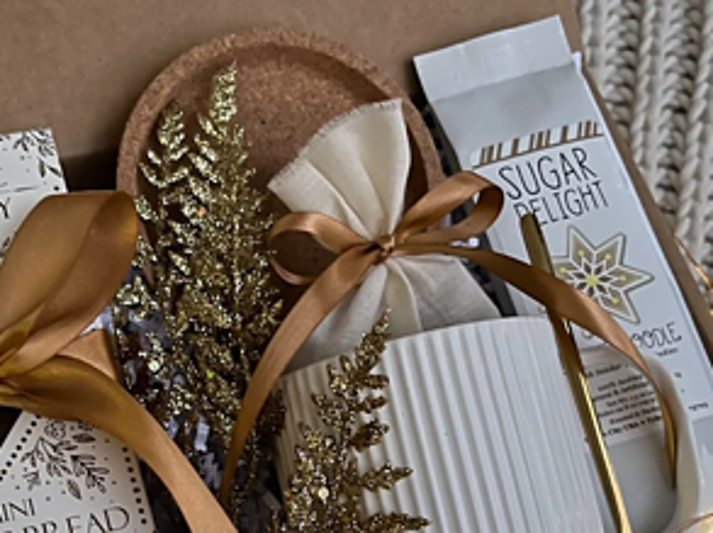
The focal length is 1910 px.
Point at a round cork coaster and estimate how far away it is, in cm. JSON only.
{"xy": [276, 101], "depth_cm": 62.1}
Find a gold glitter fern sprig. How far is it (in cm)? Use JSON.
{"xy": [205, 281], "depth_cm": 57.5}
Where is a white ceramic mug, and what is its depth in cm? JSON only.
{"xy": [475, 502], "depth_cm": 54.0}
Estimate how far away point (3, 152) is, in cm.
57.8
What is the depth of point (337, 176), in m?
0.570
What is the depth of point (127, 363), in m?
0.581
